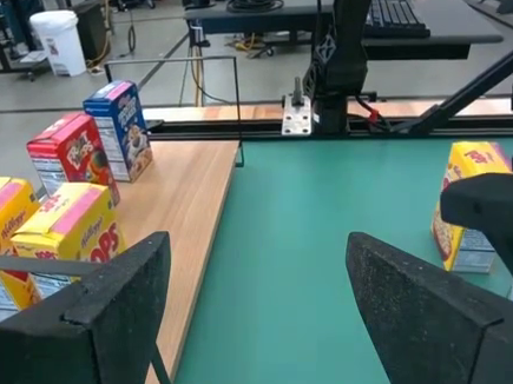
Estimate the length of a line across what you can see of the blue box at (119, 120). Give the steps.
True size ≈ 12.8 cm
Endpoints: (105, 86), (142, 171)
Apparent size = √((142 - 105)² + (171 - 86)²) = 93 px
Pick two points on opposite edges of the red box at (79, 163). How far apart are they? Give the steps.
True size ≈ 7.9 cm
Endpoints: (40, 177), (105, 154)
Apparent size = √((105 - 40)² + (177 - 154)²) = 69 px
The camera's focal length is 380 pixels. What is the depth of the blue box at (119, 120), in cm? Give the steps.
Depth = focal length · true size / apparent size = 380 · 12.8 / 93 = 52.3 cm
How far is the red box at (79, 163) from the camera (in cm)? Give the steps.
Depth = focal length · true size / apparent size = 380 · 7.9 / 69 = 43.5 cm
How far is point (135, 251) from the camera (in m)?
0.090
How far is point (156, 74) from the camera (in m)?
3.625
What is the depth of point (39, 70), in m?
4.055
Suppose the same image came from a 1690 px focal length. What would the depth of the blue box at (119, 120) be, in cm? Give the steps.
Depth = focal length · true size / apparent size = 1690 · 12.8 / 93 = 232.6 cm
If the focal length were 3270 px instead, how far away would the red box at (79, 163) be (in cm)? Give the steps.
Depth = focal length · true size / apparent size = 3270 · 7.9 / 69 = 374.4 cm
